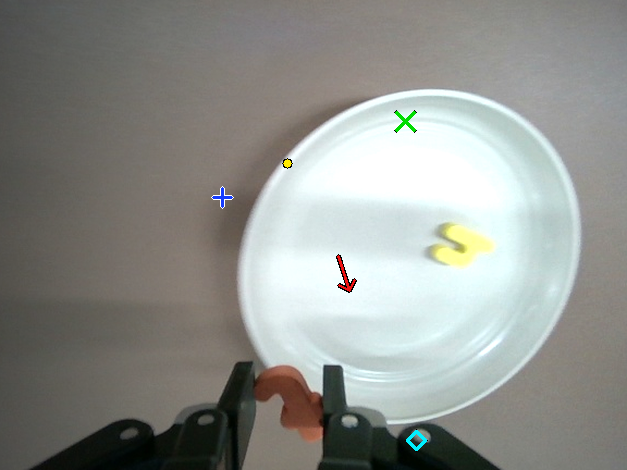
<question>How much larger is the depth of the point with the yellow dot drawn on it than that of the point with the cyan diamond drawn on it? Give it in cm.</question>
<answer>10.3</answer>
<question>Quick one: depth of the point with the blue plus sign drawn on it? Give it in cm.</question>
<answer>23.1</answer>
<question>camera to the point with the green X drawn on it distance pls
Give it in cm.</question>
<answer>22.6</answer>
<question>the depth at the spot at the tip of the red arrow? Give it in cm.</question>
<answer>25.3</answer>
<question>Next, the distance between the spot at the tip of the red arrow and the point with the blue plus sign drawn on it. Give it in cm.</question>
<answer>9.2</answer>
